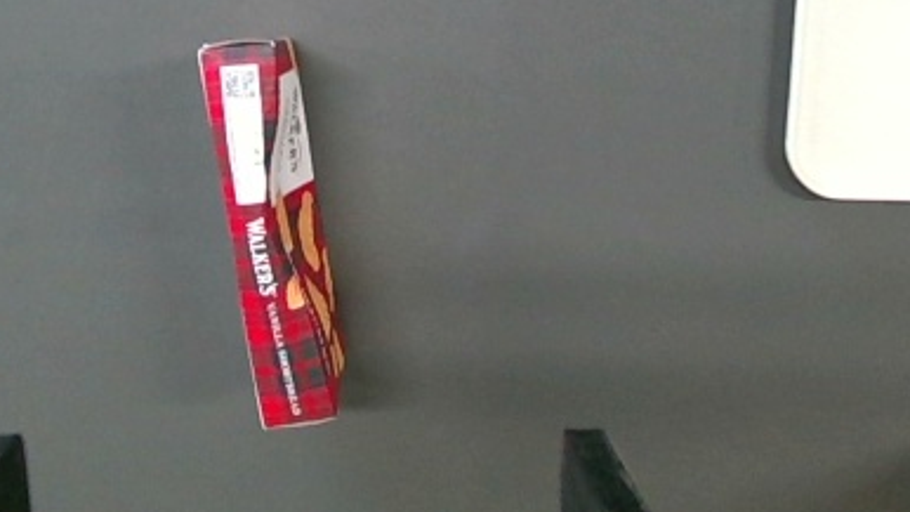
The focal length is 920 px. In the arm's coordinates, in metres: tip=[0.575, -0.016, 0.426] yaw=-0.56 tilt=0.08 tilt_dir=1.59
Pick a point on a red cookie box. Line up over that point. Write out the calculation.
Red cookie box: at (274, 237)
Going straight down, the gripper lands at: (363, 161)
Gap right in the picture ≈ -0.049 m
Gap up in the picture ≈ -0.035 m
Picture right, in the arm's axes = (cos(yaw), sin(yaw)) = (cos(-0.56), sin(-0.56)) = (0.847, -0.531)
Picture up, in the arm's axes = (-sin(yaw), cos(yaw)) = (0.531, 0.847)
Move = gap right * picture right + gap up * picture up = -0.049 * (0.847, -0.531) + (-0.035) * (0.531, 0.847) = (-0.060, -0.004) m
New position = tip + move = (0.575, -0.016) + (-0.060, -0.004) = (0.515, -0.020) m
Length of the move = sqrt((-0.060)^2 + (-0.004)^2) = 0.060 m
Lined up before moving (within 0.02 m)? 0.060 >= 0.02, so no
